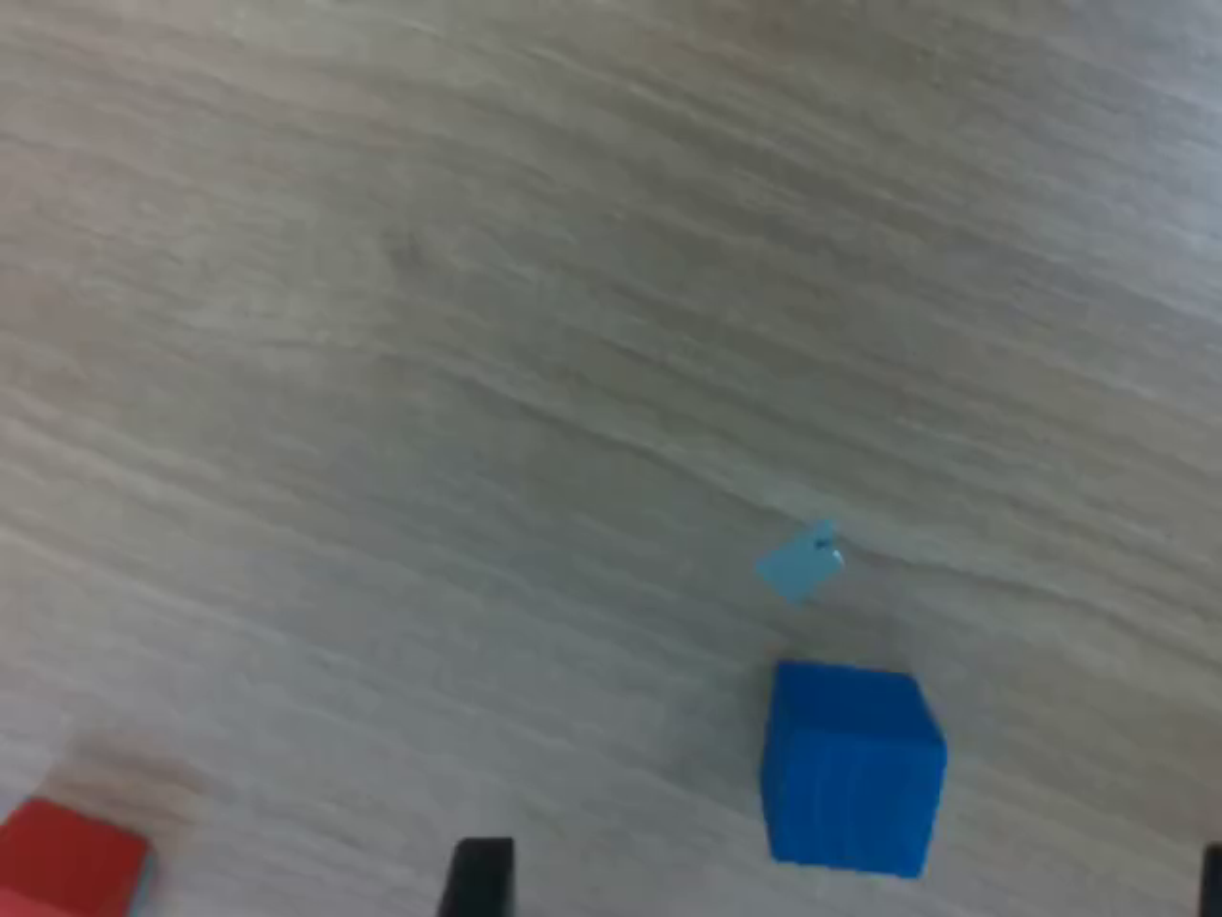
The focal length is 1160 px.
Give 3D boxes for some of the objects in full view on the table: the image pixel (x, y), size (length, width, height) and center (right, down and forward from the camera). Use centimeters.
1. blue cube: [854, 763]; [2.7, 2.5, 2.6]; [4.1, 5.2, 20.5] cm

